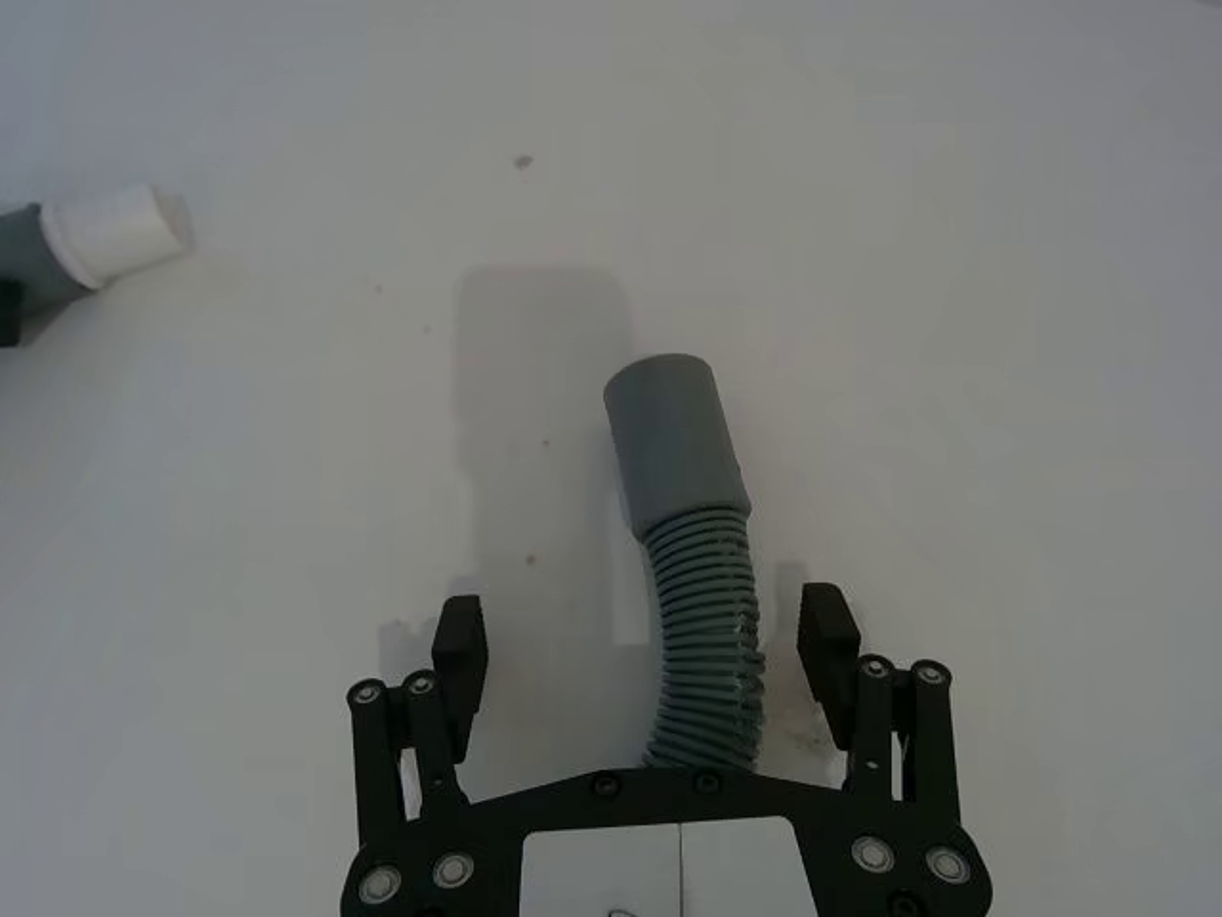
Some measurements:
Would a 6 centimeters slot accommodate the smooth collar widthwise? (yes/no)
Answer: Yes
